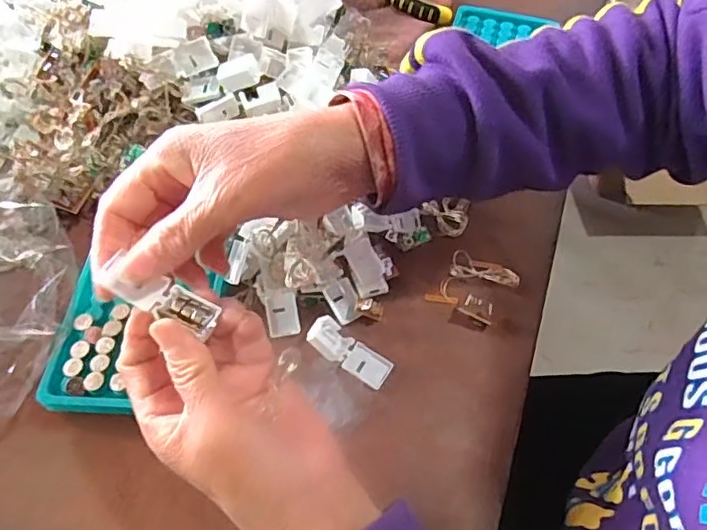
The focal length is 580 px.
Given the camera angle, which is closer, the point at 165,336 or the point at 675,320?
the point at 165,336

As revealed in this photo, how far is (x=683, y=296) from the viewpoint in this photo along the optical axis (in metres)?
1.19

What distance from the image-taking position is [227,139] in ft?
0.84

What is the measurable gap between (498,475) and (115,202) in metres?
0.25

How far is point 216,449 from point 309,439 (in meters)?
0.05

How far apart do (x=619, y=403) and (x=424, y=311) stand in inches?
11.91

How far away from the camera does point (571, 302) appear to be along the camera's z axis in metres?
1.20

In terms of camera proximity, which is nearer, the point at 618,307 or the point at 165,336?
the point at 165,336

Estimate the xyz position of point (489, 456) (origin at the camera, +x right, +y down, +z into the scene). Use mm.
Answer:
(78, 110, 331)

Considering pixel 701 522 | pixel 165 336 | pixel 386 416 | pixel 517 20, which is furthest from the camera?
pixel 517 20

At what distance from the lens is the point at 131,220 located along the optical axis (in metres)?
0.27

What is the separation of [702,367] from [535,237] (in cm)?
15.8

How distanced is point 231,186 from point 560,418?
18.27 inches

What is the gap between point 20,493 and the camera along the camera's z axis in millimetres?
338

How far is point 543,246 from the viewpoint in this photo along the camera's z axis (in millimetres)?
409

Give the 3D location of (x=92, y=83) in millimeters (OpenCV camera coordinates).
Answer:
(-172, -120, 387)

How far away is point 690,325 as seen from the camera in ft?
3.81

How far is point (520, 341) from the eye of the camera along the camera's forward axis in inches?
14.57

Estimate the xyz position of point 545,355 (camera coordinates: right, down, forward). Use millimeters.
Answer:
(383, 180, 1153)

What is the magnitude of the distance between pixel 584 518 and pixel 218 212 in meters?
0.27

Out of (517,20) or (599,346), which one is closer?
(517,20)

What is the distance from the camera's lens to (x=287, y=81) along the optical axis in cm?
39.1

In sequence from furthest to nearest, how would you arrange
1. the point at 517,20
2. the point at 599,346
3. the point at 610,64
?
the point at 599,346
the point at 517,20
the point at 610,64
